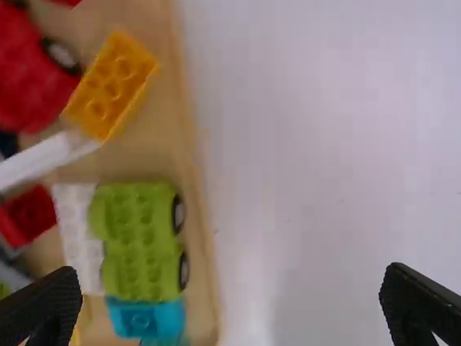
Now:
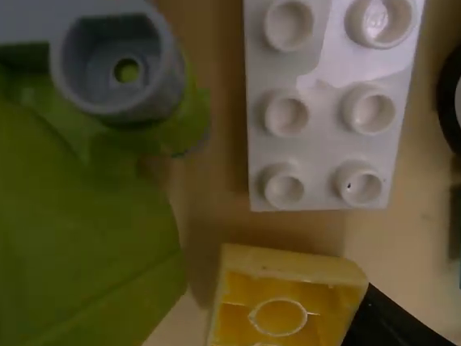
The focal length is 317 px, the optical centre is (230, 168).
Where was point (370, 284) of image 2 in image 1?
on the gripper
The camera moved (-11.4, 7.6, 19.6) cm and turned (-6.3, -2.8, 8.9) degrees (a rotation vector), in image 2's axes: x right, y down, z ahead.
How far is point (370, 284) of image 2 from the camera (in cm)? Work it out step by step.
Match in image 1: it moves with the camera, so can't triangulate
Depth: about 7.7 cm
